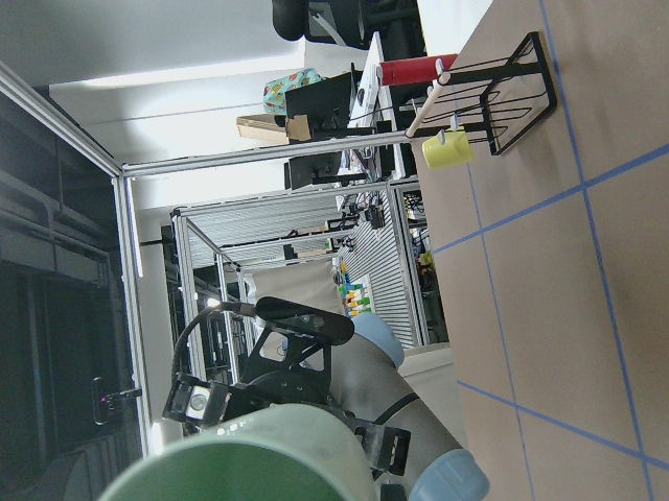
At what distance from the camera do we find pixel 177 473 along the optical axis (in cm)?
15.2

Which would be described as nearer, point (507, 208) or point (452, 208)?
point (507, 208)

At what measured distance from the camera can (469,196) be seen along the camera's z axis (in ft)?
3.812

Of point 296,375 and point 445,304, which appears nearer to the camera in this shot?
point 296,375

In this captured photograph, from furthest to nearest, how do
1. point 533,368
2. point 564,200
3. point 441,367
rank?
point 441,367
point 533,368
point 564,200

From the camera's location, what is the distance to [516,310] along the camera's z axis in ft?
3.327

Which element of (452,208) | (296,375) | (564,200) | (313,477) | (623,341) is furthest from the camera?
(452,208)

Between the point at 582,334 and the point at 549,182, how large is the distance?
0.850ft

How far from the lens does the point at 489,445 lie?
50.66 inches

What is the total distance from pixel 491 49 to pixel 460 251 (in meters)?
0.524

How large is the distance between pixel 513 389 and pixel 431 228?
56.7 cm

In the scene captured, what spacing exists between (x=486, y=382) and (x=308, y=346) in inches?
37.49

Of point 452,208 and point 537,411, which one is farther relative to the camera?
point 452,208

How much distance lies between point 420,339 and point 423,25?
1.242 m

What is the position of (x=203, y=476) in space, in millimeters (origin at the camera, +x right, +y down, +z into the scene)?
(-44, 76, 160)

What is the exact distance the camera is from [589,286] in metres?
0.754

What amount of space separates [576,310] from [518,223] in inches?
8.46

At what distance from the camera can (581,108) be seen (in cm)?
70.3

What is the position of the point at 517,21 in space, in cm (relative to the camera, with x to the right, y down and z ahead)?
(31.8, -39.5, 83.5)

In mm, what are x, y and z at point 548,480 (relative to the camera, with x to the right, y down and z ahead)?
(438, 477, 987)

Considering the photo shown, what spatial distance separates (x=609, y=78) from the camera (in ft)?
2.086

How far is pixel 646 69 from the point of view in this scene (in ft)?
1.880

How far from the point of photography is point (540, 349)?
0.934 m
